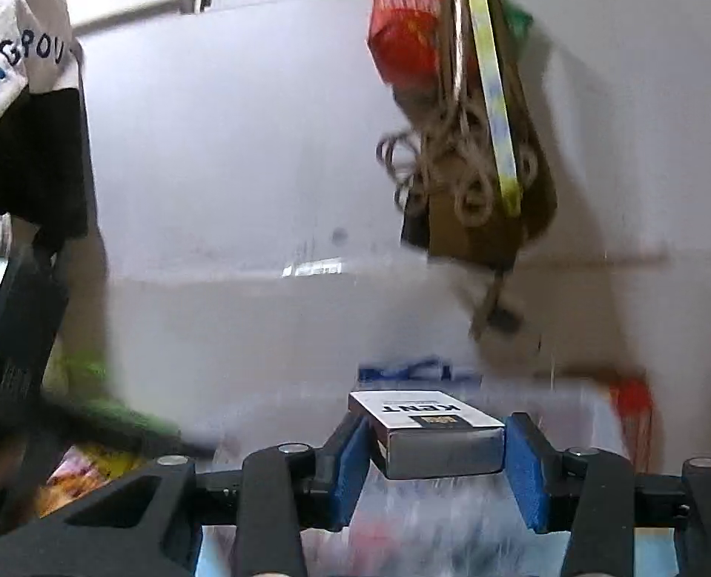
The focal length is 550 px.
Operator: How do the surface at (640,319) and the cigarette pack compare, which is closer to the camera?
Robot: cigarette pack
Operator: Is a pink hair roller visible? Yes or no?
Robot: no
